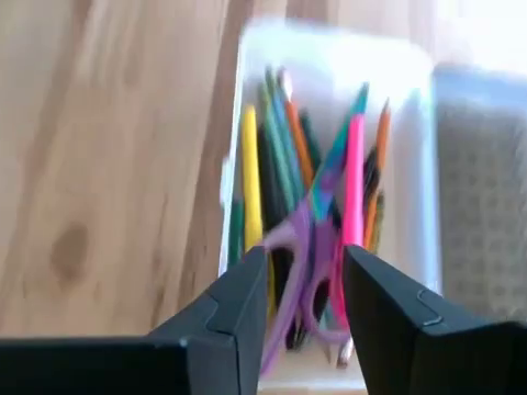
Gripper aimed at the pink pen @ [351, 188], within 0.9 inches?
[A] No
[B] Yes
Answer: A
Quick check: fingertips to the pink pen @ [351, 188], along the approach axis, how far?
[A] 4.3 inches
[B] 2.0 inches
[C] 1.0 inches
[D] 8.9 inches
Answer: A
